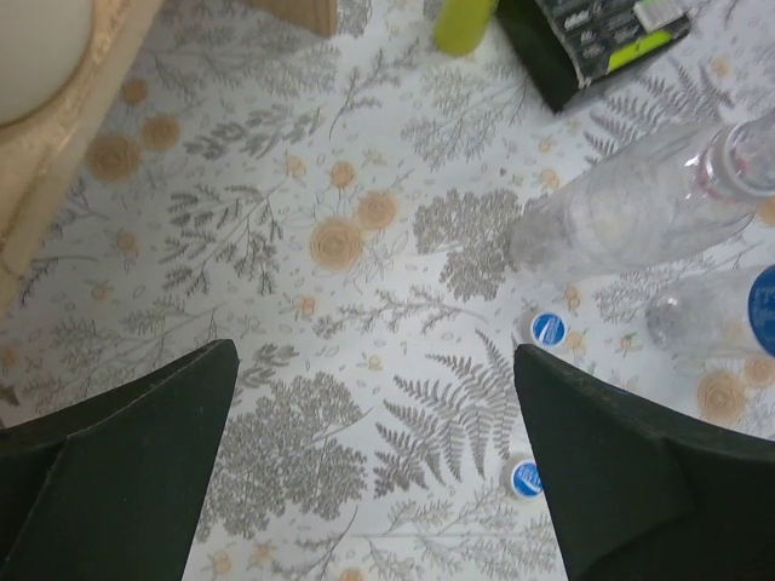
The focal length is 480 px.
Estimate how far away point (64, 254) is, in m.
0.350
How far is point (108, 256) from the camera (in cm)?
35.2
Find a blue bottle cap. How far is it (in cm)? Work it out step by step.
Position in the image: (763, 289)
Opposite edges: (761, 274), (761, 345)
Apparent size = 345 − 274 = 71 px
True size ≈ 4.2 cm
Distance = focal length × true size / apparent size = 480 × 4.2 / 71 = 28.4 cm
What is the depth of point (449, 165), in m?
0.375
